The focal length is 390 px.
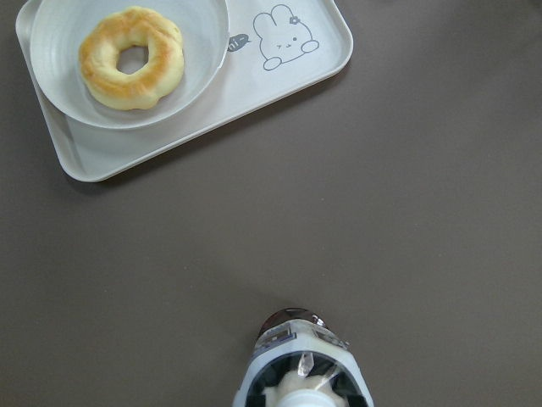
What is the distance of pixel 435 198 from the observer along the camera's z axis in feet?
1.16

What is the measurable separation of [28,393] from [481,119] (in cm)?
48.4

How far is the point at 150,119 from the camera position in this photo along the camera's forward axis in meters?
0.38

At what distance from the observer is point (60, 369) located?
0.35 metres

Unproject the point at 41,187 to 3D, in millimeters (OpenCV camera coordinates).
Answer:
(-228, -14, 386)

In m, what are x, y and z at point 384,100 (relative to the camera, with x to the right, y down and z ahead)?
(0.108, -0.097, 0.374)

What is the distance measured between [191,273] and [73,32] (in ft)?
0.91

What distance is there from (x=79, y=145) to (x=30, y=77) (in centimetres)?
9.8

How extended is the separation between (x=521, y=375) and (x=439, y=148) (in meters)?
0.20

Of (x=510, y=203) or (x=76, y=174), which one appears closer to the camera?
(x=510, y=203)

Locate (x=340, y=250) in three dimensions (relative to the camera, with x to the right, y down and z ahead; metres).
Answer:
(0.062, 0.043, 0.352)

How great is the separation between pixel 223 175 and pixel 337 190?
109 mm

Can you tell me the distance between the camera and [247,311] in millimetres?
349

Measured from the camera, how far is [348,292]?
345 mm

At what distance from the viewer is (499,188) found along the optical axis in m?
0.35

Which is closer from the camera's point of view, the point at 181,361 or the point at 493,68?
the point at 181,361

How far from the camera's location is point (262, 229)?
0.36 meters

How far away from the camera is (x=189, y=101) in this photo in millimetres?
367

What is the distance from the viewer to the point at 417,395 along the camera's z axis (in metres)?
0.33

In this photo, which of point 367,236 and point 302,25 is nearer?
point 367,236

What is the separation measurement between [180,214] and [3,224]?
177 millimetres
